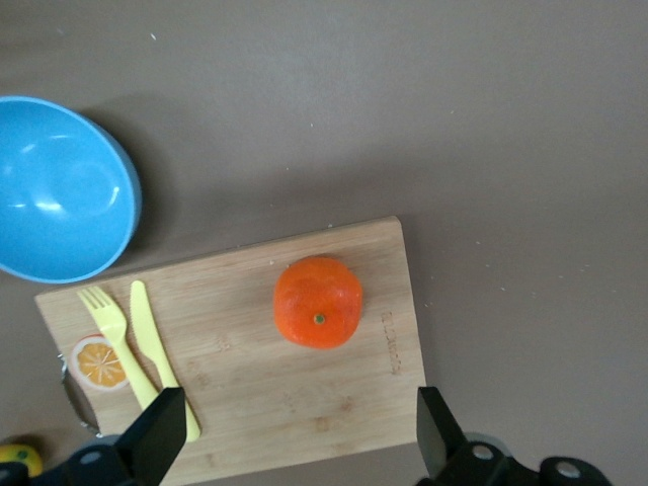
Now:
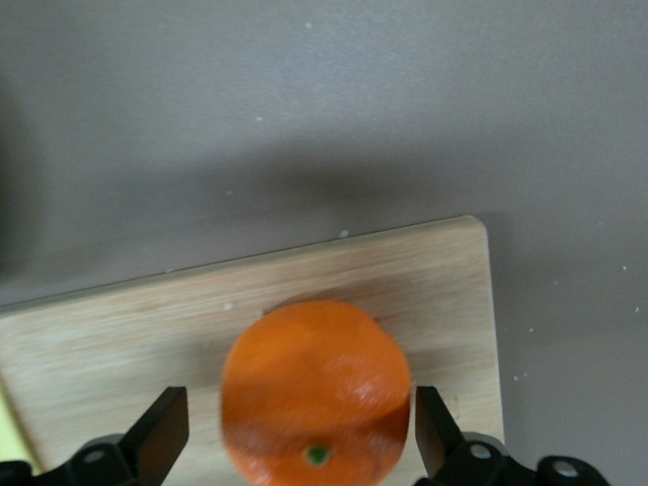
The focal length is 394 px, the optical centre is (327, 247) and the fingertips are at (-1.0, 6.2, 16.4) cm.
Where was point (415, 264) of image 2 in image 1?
[365, 240]
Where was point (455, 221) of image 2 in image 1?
[385, 218]
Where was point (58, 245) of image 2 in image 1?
[180, 233]
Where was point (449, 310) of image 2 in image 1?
[384, 264]
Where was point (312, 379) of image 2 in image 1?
[316, 287]
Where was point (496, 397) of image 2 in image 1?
[412, 312]
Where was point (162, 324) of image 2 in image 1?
[237, 273]
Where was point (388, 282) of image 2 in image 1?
[352, 250]
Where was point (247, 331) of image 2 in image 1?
[283, 272]
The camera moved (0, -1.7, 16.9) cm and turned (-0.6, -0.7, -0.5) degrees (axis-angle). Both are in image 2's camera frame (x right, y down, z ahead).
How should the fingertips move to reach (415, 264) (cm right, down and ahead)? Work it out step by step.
Match in image 1: (365, 240)
Lens distortion: small
With the camera's turn undone = (365, 240) rotated by (0.6, 0.7, 0.5) degrees = (370, 236)
Disparity in x = 370 - 415 = -45 px
Pixels from centre = 370 - 327 = 43 px
Depth = (focal length * move right - pixels from centre * move ahead) / disparity = (394 * 0 - 43 * 16.9) / (-45) = (0 - 726.7) / (-45) = -726.7 / (-45) = 16.1 cm
Right of the camera = (x - centre x) * depth / focal length = (415 - 327) * 16.1 / 394 = 3.6 cm
Down from the camera = (y - centre y) * depth / focal length = (264 - 247) * 16.1 / 394 = 0.7 cm
From the fingertips = (right, down, depth) - fingertips = (3.6, 0.7, 16.1) - (-1.0, 6.2, 16.4) = (4.6, -5.5, -0.3) cm
If I closed now, would that point be between the fingertips? no
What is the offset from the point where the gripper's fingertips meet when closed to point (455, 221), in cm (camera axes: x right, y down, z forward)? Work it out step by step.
Match in image 1: (385, 218)
Lens distortion: small
With the camera's turn undone = (385, 218) rotated by (0.6, 0.7, 0.5) degrees = (390, 214)
Disparity in x = 390 - 455 = -65 px
Pixels from centre = 390 - 327 = 63 px
Depth = (focal length * move right - pixels from centre * move ahead) / disparity = (394 * 0 - 63 * 16.9) / (-65) = (0 - 1064.7) / (-65) = -1064.7 / (-65) = 16.4 cm
Right of the camera = (x - centre x) * depth / focal length = (455 - 327) * 16.4 / 394 = 5.3 cm
Down from the camera = (y - centre y) * depth / focal length = (221 - 247) * 16.4 / 394 = -1.1 cm
From the fingertips = (right, down, depth) - fingertips = (5.3, -1.1, 16.4) - (-1.0, 6.2, 16.4) = (6.3, -7.3, 0.0) cm
If I closed now, would that point be between the fingertips? no
